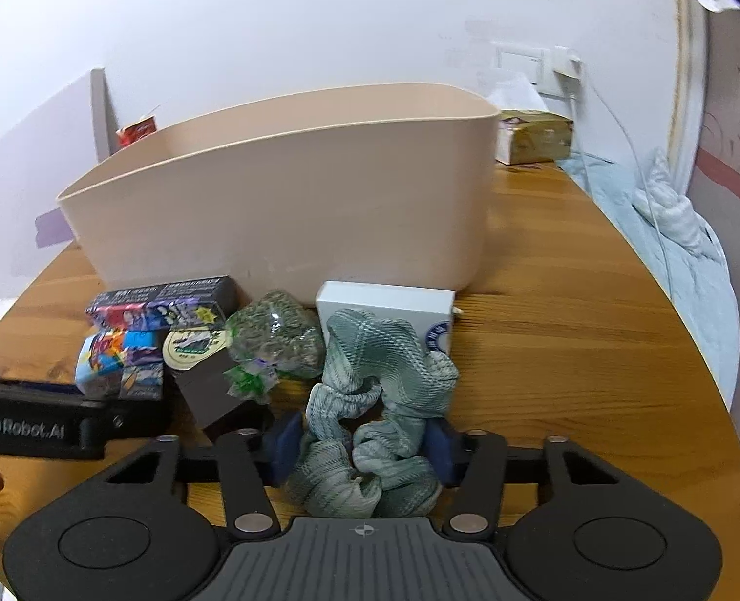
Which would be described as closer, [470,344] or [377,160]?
[377,160]

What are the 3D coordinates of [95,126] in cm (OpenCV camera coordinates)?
(-58.0, -39.0, 54.7)

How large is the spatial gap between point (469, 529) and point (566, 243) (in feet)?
0.953

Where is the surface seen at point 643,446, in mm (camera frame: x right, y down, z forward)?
(140, 70, 135)

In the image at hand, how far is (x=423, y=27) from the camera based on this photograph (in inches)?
18.82

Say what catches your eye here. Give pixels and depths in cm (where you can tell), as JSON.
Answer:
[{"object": "white box", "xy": [391, 305], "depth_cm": 15.2}, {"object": "green scrunchie", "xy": [371, 409]}]

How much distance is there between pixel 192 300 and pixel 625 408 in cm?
24.3

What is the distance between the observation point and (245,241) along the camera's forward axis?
0.186 m

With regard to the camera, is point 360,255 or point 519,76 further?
point 519,76

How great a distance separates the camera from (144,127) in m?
0.438

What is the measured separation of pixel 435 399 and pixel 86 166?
86.8 cm

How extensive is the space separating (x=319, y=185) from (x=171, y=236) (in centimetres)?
9.0

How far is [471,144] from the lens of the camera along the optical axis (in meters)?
0.159

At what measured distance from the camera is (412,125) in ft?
0.486

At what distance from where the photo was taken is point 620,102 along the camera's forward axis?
487 millimetres

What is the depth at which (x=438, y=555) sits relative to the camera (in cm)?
4.6

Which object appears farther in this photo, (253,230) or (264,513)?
(253,230)

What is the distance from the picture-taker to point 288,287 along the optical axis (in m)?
0.209
